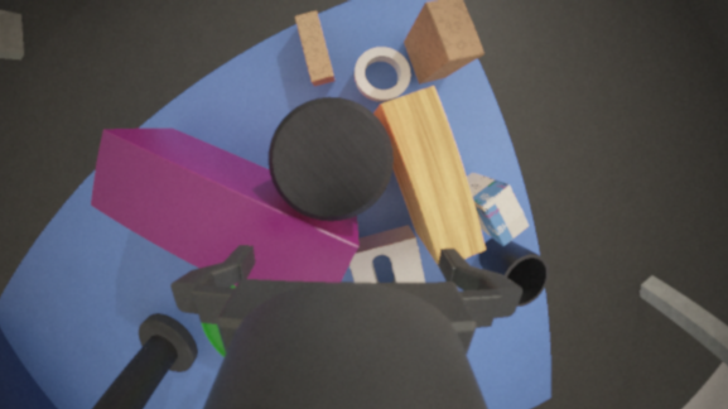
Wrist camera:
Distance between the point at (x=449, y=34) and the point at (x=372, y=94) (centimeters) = 9.2
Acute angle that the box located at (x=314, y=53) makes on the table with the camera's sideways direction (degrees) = 77
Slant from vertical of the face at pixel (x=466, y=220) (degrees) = 90
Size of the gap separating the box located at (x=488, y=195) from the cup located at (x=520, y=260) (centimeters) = 2.6
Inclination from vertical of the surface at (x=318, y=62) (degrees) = 90
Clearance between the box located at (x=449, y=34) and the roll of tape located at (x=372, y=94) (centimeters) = 0.8
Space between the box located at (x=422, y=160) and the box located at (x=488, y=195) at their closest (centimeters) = 0.9
